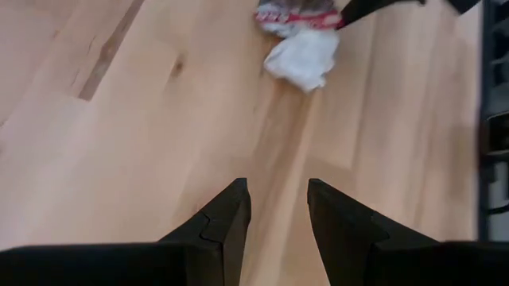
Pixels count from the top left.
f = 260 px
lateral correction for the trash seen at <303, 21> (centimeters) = 3.3 to the right
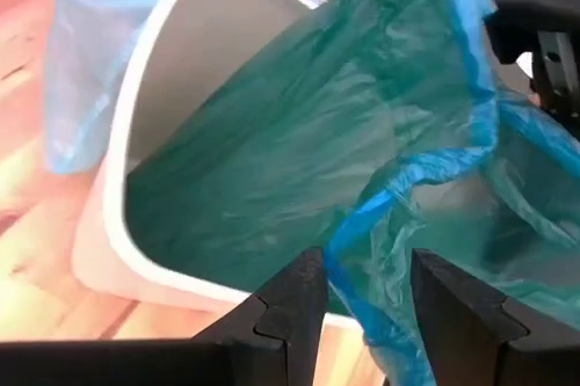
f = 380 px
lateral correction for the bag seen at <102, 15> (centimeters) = 19.0 to the left
